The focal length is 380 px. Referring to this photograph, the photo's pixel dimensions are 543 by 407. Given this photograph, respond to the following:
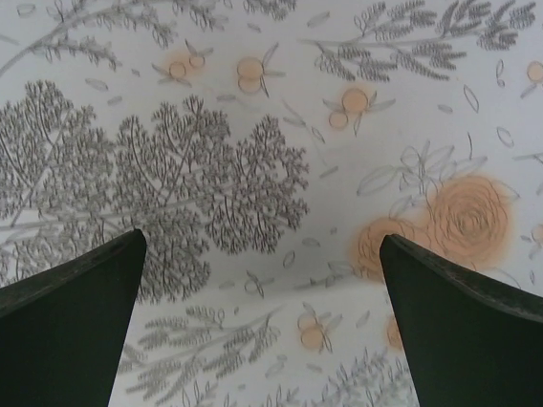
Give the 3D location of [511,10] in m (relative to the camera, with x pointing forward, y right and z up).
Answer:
(0.172, 0.112, 0.090)

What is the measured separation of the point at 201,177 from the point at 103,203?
0.042 metres

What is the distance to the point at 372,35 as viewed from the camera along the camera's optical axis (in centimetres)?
16.5

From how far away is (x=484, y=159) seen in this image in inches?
6.92

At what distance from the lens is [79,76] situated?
0.150 metres

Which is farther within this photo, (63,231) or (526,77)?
(526,77)

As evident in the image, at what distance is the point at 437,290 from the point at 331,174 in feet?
0.251

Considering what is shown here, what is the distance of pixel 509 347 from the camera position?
73mm

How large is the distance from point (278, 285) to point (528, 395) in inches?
4.24

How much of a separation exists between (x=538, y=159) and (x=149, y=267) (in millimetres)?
187

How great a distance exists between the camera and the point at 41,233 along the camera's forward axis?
0.153 meters

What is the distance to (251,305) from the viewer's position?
16.7 centimetres

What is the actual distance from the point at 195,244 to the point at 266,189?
1.51 inches

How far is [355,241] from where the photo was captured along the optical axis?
0.170 meters

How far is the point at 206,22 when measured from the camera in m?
0.155

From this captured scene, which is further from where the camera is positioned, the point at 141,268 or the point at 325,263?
the point at 325,263

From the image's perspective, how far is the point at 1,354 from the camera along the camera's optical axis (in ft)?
0.229

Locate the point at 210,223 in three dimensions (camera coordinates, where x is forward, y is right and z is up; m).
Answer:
(0.161, -0.026, -0.008)

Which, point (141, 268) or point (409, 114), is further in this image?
point (409, 114)

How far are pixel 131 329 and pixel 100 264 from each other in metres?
0.063

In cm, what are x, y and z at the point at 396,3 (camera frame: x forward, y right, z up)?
(16.5, 5.6, 8.9)
